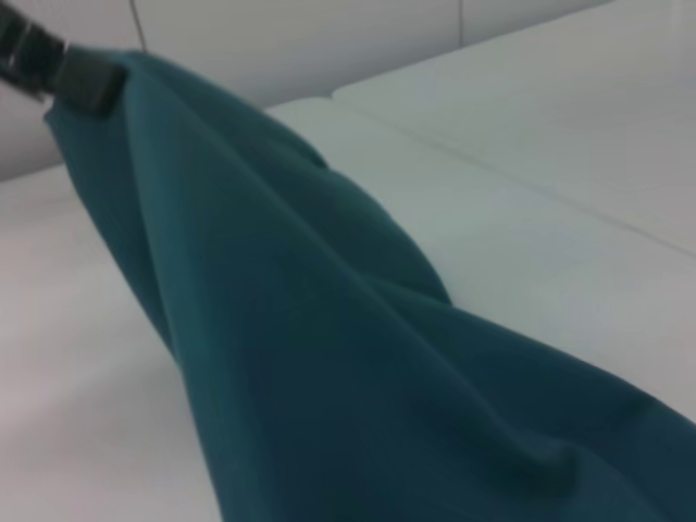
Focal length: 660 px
lens-to-pixel (303, 99) distance: 74.9 centimetres
range to pixel (432, 212): 48.4 centimetres
pixel (24, 309) depth from viewpoint: 43.5 centimetres
